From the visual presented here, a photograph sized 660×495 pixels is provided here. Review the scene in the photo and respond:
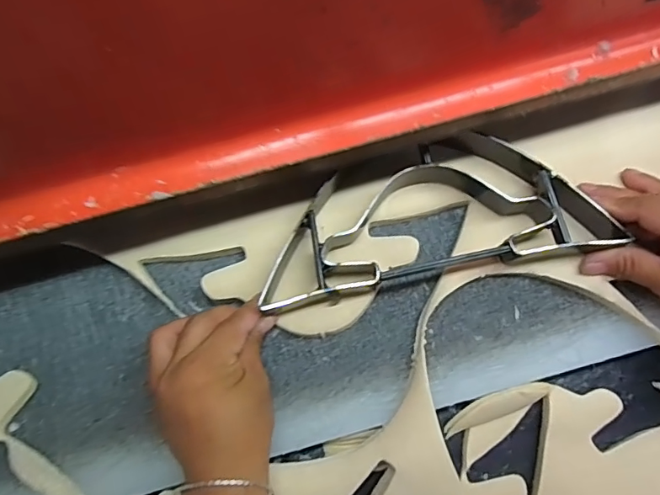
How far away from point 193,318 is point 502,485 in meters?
0.256

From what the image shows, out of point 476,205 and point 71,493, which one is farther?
point 476,205

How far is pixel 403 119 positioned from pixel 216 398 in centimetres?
21.4

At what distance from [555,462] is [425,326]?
13.4 centimetres

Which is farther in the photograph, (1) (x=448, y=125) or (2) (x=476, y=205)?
(2) (x=476, y=205)

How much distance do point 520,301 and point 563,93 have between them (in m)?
0.154

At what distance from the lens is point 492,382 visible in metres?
0.366

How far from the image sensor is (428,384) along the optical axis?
35.7cm

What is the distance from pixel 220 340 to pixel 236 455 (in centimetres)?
7.1

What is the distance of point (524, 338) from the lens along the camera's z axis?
37.5 cm

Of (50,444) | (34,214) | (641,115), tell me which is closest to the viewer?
(34,214)

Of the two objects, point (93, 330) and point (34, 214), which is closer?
point (34, 214)

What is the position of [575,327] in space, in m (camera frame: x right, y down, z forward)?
(0.185, 0.061, 0.376)

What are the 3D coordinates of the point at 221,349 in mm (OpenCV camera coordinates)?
(-69, 66, 319)

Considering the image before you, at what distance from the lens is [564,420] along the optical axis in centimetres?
37.2

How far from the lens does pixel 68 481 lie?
34.6 centimetres

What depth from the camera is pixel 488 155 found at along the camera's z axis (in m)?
0.395

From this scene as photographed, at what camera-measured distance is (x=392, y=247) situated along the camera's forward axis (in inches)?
15.16

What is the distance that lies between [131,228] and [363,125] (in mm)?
193

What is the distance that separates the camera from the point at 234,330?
33.2 centimetres

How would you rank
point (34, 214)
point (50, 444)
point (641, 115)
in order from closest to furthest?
point (34, 214) → point (50, 444) → point (641, 115)

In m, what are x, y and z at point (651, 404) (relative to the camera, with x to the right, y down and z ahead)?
(0.253, 0.123, 0.392)

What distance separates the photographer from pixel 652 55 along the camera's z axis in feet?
1.122
